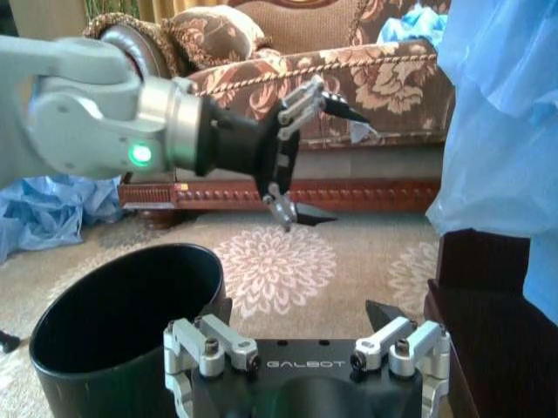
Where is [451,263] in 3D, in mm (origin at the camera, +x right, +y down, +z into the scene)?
(368, 81, 611)

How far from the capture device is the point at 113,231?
122.1cm

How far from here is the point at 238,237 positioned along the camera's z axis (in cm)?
109.1

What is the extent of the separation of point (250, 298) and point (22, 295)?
2.433 ft

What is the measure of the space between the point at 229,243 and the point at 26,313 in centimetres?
61.4

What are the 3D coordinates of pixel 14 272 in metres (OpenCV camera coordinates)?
(-0.960, 0.158, 1.007)

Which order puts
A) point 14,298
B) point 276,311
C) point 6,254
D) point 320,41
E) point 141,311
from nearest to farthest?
point 141,311
point 276,311
point 14,298
point 6,254
point 320,41

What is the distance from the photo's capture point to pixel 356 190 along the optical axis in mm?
971

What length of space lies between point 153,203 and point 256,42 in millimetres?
838

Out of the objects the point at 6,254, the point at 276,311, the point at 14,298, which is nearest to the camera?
the point at 276,311

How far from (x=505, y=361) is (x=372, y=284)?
1.162ft

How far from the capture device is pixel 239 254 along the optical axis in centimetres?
98.9

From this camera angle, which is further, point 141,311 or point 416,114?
point 416,114

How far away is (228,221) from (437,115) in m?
0.817

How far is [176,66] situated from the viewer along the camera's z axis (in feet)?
3.417

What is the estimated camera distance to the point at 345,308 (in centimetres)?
73.2

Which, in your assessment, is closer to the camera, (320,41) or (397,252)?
(397,252)

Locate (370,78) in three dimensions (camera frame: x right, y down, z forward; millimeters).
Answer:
(259, -294, 819)

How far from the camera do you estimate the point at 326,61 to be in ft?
2.801

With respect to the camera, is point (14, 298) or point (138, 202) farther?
point (138, 202)

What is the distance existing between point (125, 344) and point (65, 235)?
0.958 m

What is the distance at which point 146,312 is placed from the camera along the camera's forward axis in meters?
0.465

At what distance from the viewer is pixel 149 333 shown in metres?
0.473
